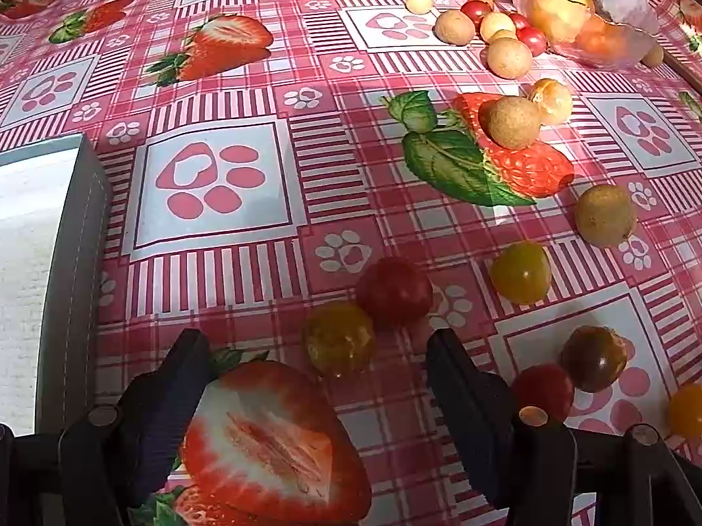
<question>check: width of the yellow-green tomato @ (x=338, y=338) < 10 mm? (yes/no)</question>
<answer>No</answer>
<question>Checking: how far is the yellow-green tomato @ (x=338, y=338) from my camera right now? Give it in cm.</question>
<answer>Roughly 11.0 cm</answer>
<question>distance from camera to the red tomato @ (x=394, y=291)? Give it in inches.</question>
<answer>Roughly 4.8 in</answer>
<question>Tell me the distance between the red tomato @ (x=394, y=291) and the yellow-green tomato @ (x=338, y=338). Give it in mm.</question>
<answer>Roughly 25 mm</answer>
